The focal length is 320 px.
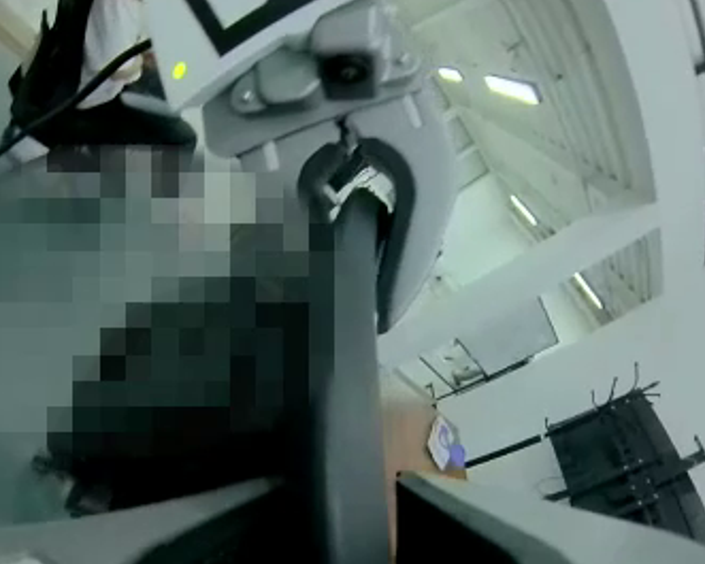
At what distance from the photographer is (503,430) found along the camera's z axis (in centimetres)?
219.4

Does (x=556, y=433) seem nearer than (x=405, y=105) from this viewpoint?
No

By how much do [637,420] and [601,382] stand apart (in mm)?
553

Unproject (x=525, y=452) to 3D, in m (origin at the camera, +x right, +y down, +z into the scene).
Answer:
(1.185, 1.153, 1.856)

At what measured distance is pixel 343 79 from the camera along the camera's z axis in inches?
4.75

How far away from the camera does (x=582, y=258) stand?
1.83 meters

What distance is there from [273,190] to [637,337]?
284.9 centimetres

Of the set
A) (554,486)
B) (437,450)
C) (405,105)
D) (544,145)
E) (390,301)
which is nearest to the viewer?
(405,105)

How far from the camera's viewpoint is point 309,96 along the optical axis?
12.6 centimetres

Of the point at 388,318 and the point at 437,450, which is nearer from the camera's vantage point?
the point at 388,318

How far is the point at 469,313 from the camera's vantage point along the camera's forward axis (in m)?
2.16

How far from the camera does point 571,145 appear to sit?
2837 millimetres

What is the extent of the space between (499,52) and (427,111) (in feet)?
13.12

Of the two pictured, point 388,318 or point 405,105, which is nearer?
point 405,105

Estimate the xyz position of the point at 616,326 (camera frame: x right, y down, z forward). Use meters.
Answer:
(2.095, 0.321, 2.097)

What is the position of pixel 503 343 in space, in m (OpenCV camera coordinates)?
(1.553, 0.620, 3.062)

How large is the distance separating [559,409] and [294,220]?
8.554 ft

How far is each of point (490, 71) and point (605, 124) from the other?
6.643 feet

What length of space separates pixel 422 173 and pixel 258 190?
8.0 cm

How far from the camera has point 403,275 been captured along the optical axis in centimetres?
16.1

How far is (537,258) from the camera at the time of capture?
1969 mm

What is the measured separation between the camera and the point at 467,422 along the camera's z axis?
2482 millimetres

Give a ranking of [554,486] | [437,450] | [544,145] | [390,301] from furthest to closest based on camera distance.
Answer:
[544,145] > [554,486] > [437,450] > [390,301]
